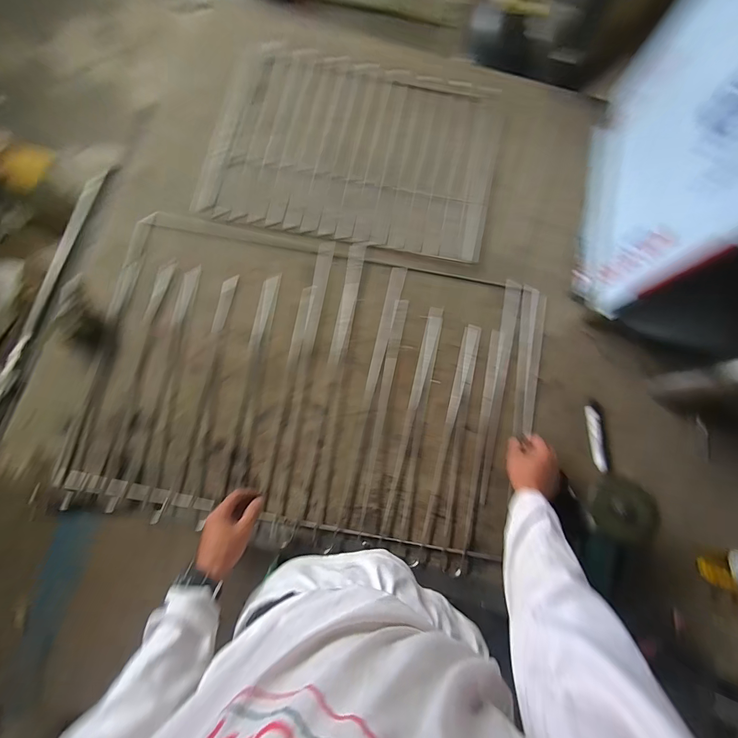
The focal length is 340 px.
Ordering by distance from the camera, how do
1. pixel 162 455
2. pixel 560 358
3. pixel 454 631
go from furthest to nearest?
pixel 560 358 → pixel 162 455 → pixel 454 631

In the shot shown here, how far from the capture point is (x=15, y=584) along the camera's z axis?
138.0 cm

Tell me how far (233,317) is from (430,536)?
59.2 centimetres

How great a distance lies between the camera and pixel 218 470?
651 mm

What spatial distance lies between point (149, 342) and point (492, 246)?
758mm

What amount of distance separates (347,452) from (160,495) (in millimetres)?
363

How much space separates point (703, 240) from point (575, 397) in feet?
1.083

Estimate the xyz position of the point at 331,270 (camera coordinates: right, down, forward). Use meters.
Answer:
(-0.081, -0.214, 0.731)

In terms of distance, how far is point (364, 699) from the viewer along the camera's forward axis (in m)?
0.232

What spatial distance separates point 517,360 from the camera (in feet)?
2.334

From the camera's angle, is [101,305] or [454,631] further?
[101,305]

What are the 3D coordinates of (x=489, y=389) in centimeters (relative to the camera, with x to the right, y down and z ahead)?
(24.9, 4.3, 69.6)

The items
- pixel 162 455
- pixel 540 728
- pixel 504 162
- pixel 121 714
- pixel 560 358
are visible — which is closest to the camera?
pixel 540 728

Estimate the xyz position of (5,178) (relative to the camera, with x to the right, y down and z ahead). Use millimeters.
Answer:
(-1980, -1037, 1835)

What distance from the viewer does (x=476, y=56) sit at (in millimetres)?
1058

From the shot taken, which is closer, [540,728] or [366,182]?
[540,728]

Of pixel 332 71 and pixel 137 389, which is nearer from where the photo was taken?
pixel 137 389

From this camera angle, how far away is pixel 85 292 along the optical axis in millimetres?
697

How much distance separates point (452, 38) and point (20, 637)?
2.589 metres

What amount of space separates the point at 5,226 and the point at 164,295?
6.215 ft

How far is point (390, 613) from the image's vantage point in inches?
13.81

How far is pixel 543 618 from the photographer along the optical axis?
0.356 m

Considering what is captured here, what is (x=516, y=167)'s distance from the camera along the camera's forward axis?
79.6cm
